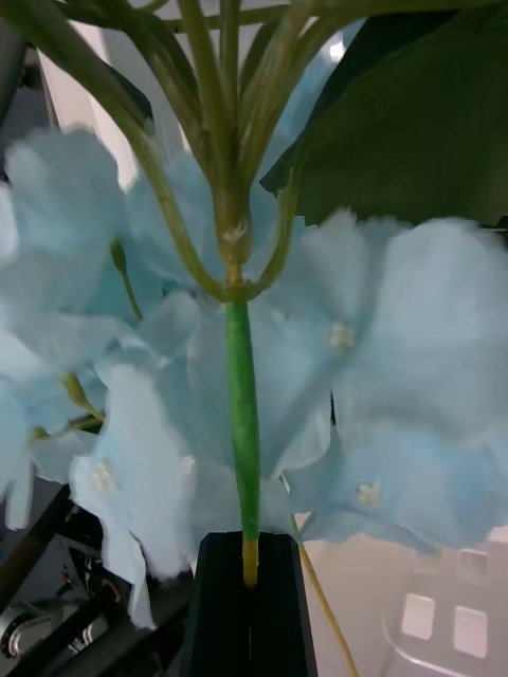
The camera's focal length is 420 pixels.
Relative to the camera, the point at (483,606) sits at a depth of 0.220 m.
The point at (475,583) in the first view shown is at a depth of 0.233 m.
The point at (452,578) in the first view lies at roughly 0.239 m from the camera.
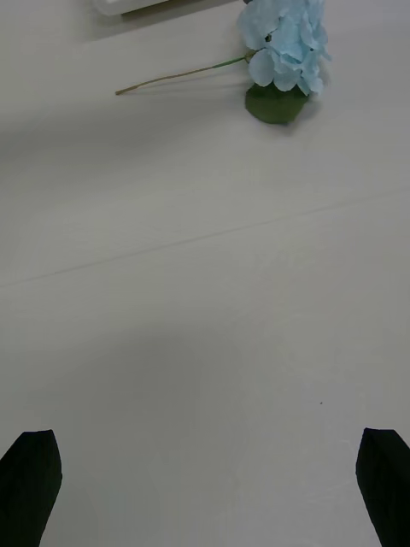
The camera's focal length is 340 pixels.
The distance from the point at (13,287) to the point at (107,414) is 0.198 m.
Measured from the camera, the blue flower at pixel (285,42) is 0.407 m away.
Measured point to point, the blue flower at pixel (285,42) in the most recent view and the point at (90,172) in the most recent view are 0.301 m apart.
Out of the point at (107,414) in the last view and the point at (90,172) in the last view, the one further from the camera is the point at (90,172) in the last view.
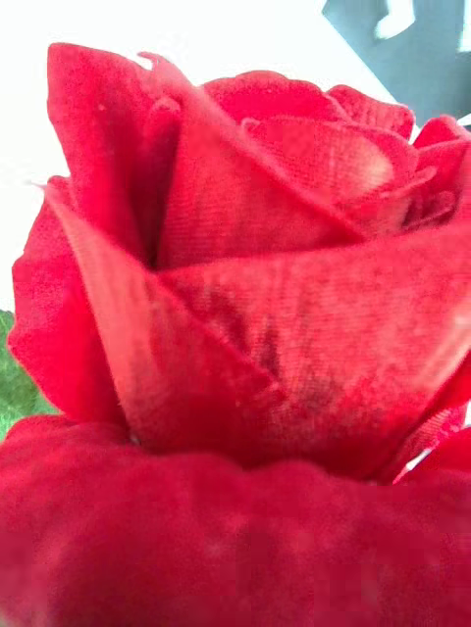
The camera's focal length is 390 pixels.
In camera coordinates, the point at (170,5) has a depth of 0.259 m.
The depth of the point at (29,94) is 0.228 m.
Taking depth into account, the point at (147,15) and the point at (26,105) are 0.103 m apart.
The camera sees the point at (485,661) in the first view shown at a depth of 0.198 m.
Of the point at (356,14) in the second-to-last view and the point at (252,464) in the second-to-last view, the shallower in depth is the point at (252,464) in the second-to-last view.
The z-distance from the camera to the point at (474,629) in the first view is 0.211 m.
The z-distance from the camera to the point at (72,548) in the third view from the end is 2.031 m.
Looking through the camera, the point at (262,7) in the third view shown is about 0.293 m away.
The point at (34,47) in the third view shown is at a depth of 0.225 m.
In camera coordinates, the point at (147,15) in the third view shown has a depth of 0.253 m.
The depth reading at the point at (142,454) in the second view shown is 0.318 m.
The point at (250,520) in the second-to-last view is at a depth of 0.287 m.
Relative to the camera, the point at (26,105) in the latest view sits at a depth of 0.228 m.
